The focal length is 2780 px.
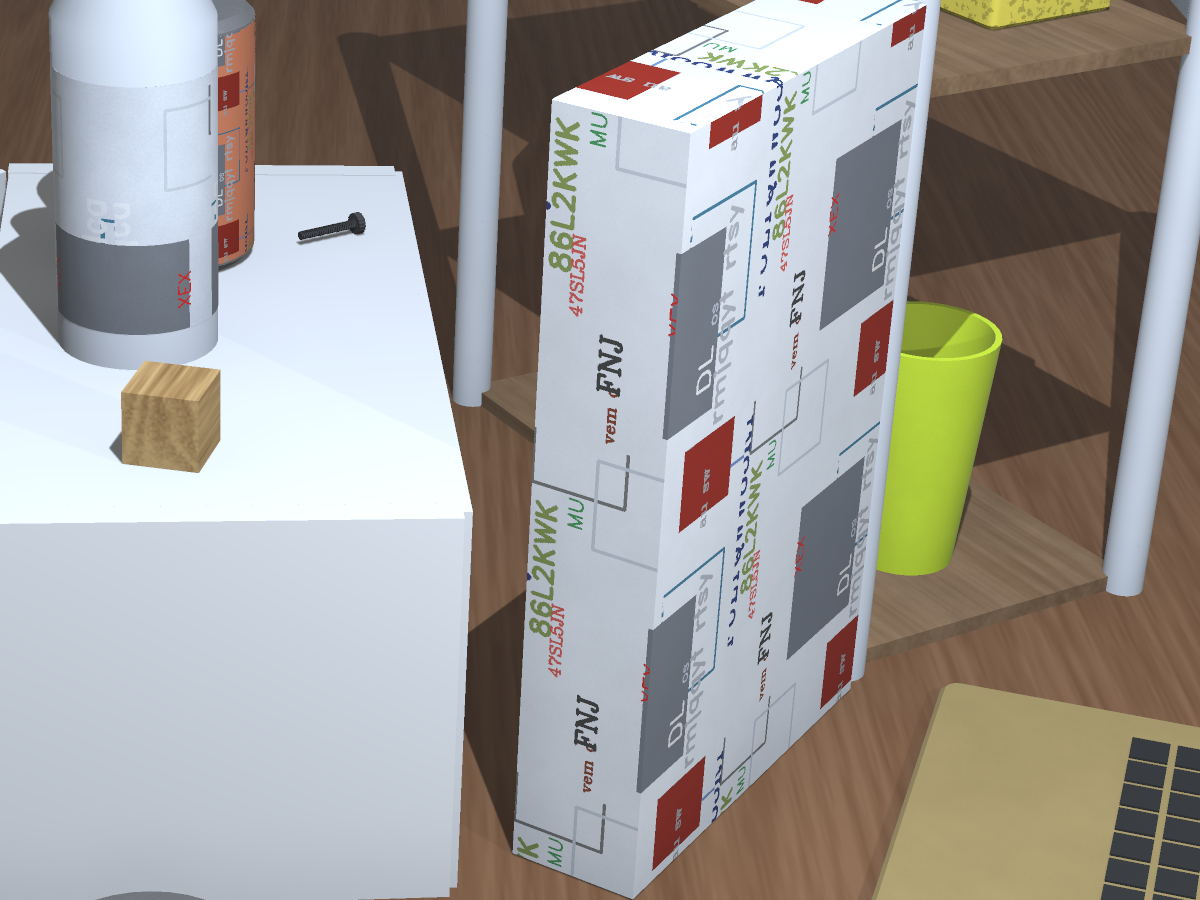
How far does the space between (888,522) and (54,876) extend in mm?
441

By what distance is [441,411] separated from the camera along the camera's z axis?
1071mm

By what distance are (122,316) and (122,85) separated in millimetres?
94

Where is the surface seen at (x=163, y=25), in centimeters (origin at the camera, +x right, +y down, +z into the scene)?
(-16.2, -15.8, 103.5)

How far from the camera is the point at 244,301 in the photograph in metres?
1.157

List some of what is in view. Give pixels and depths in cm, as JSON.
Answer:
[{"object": "box", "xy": [706, 419], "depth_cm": 100.5}, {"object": "block", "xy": [171, 416], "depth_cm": 100.4}]

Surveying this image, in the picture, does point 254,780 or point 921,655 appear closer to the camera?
point 254,780

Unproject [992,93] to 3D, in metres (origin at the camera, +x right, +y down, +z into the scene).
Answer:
(0.280, -0.254, 1.985)

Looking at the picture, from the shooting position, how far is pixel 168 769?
3.345 ft

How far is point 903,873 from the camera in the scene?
107.2 centimetres

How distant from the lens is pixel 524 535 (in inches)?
52.45

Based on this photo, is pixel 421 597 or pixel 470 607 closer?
pixel 421 597

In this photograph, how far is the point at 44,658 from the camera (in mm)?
993

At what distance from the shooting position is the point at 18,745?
1.007m

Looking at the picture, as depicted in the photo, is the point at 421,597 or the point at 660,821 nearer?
the point at 421,597

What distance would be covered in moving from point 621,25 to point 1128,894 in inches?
44.93

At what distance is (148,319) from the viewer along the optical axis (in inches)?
42.57

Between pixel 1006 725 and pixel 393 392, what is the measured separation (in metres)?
0.302
